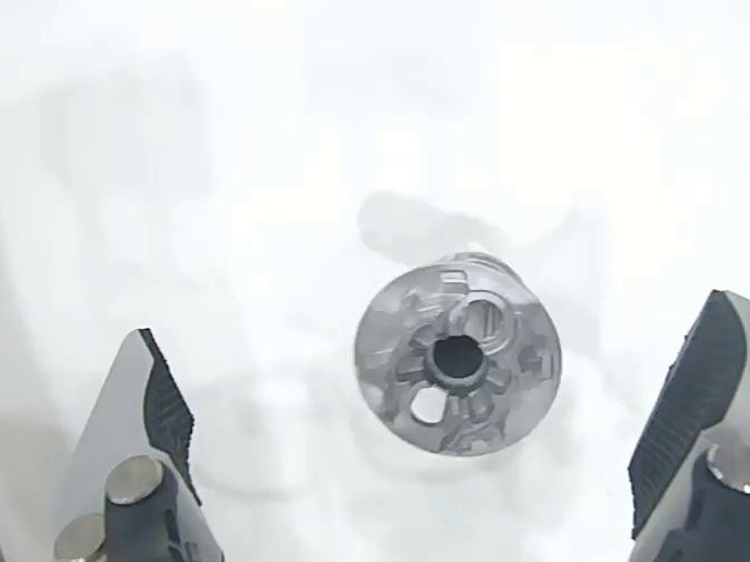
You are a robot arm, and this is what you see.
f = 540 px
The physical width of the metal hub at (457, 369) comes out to 5.6 centimeters.
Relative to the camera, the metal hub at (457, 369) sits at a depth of 15.6 centimeters.
